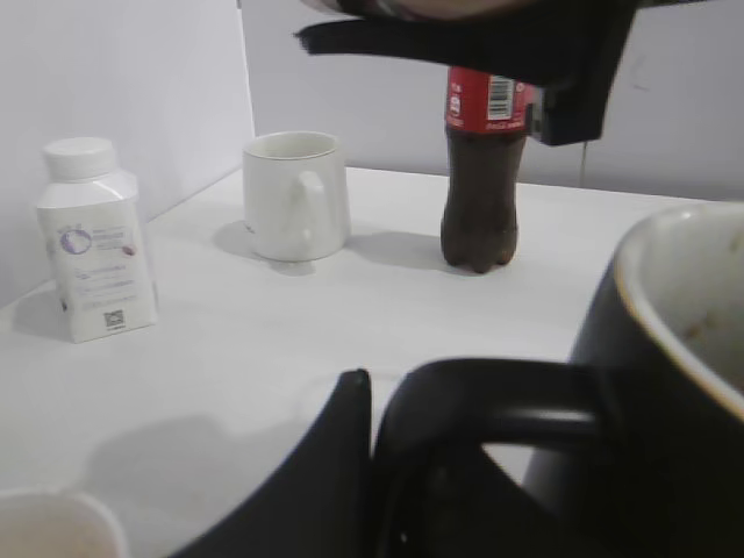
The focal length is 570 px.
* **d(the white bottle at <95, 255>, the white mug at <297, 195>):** 15.1 cm
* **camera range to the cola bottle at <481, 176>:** 42.8 cm
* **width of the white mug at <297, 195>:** 8.5 cm
